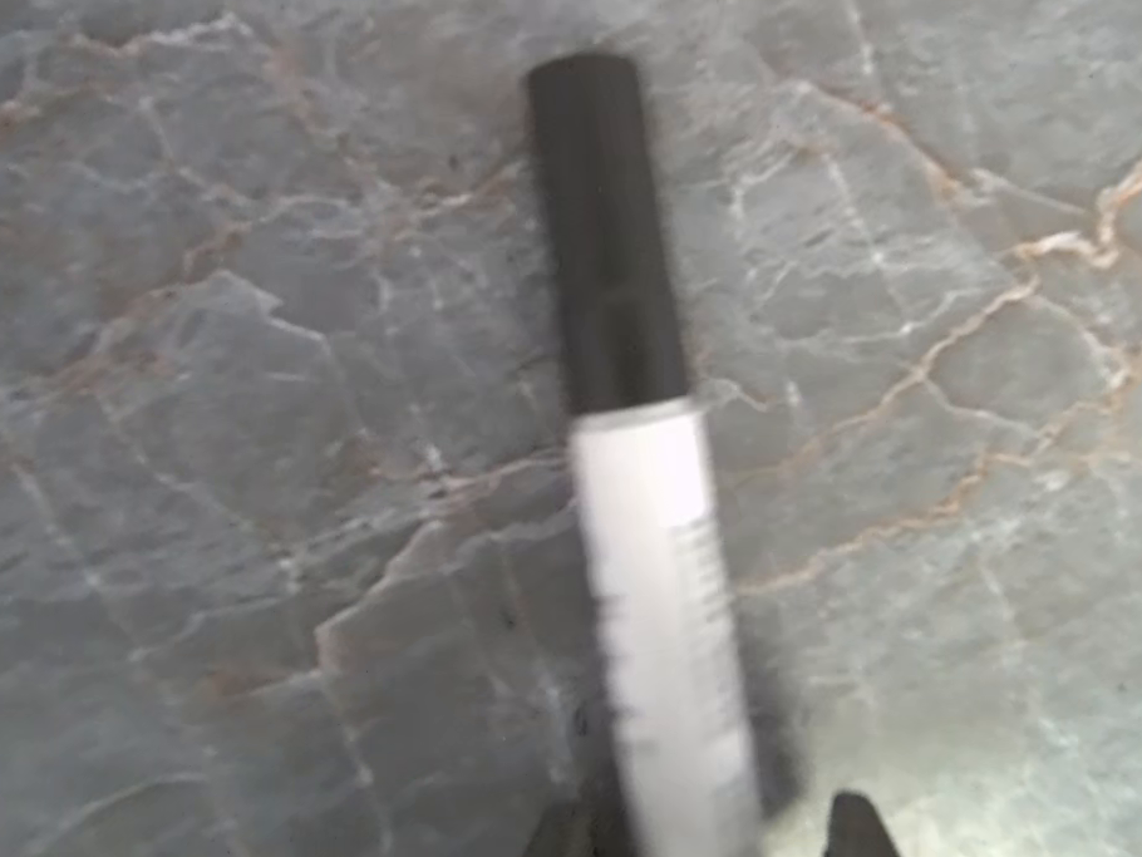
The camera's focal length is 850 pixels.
Prompt: Estimate how far from the lens the pen is. (Unit: centimeters) A rough figure will do. Just the number.
Response: 9

Prompt: What does the matching black cap measure lengthwise? (Unit: centimeters) A rough figure will do. Just the number.
Response: 4

Prompt: Estimate the camera's range to the matching black cap. (Unit: centimeters) A rough figure will do. Just the number.
Response: 9

